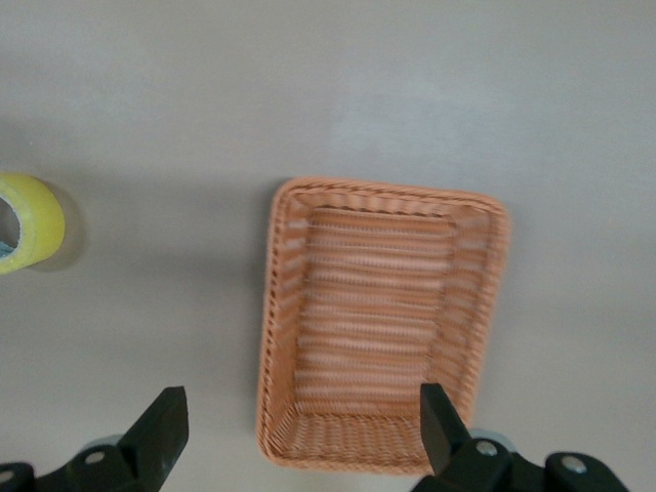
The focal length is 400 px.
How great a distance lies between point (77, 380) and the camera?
1.663ft

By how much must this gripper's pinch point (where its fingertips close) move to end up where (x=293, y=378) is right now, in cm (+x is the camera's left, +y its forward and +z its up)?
(3.6, 33.9, -10.7)

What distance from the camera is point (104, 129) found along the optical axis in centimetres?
44.0

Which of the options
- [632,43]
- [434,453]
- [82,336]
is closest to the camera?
[434,453]

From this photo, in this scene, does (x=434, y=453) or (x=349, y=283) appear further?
(x=349, y=283)

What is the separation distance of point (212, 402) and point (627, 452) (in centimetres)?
56.5

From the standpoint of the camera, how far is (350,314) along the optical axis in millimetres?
485

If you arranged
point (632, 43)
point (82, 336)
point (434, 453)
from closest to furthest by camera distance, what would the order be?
point (434, 453) < point (632, 43) < point (82, 336)

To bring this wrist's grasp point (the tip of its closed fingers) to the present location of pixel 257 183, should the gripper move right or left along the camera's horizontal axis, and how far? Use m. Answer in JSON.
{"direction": "left", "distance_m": 0.072}

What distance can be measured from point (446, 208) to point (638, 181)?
0.23 metres

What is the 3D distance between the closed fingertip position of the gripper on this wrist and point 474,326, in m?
0.32

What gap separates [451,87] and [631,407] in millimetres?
480

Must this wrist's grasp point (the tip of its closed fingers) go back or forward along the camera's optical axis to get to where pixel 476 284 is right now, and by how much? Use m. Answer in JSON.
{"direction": "forward", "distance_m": 0.273}

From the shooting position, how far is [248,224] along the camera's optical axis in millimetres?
465

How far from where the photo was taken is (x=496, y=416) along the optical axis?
525 mm

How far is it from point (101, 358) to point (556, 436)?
60.8 cm

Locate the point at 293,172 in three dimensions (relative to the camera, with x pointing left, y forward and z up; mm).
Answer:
(42, 452, 85)

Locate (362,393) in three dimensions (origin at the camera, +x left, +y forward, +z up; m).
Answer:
(-0.041, 0.508, -0.187)

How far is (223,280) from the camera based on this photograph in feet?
1.57

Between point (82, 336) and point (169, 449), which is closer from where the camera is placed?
point (169, 449)

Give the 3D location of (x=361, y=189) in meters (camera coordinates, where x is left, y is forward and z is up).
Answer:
(-0.031, 0.394, 0.058)

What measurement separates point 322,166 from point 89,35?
0.28 m

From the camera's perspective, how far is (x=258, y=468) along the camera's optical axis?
53.9cm

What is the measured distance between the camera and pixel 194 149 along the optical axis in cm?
44.5

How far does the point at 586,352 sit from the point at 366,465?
1.032 ft

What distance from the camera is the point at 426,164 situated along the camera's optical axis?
1.482 feet
